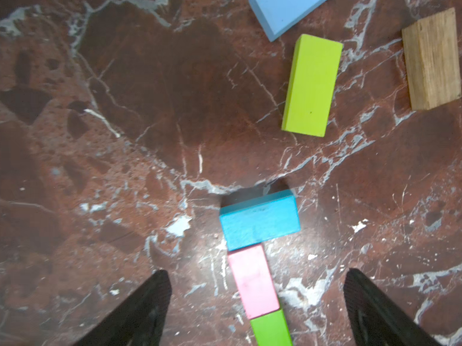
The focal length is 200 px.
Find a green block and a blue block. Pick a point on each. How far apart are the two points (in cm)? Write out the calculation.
Green block: at (317, 52), depth ≈ 13.7 cm
Blue block: at (263, 218), depth ≈ 15.5 cm
Offset across the image ≈ 11.6 cm
Depth offset = 15.5 − 13.7 = 1.8 cm
Distance = √(offset across the image² + depth offset²) = √(11.6² + 1.8²) = 11.7 cm
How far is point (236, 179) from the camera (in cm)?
16.2
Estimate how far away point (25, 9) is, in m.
0.127
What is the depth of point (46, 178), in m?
0.147
